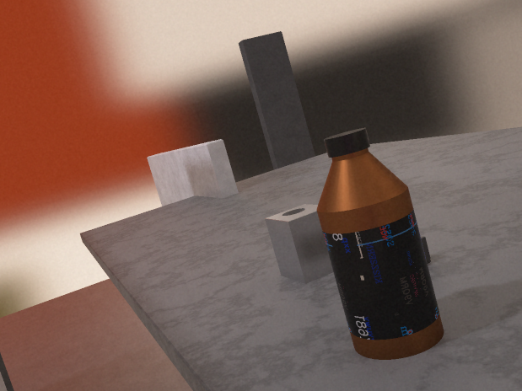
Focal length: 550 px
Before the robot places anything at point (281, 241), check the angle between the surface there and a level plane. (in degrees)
90 deg

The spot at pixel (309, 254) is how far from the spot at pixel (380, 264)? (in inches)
8.9 inches

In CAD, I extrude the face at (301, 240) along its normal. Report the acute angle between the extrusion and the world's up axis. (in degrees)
90 deg

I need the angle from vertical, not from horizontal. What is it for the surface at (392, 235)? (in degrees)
0 deg

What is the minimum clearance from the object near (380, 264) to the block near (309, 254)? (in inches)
6.1 inches

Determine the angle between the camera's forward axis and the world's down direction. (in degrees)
82 deg

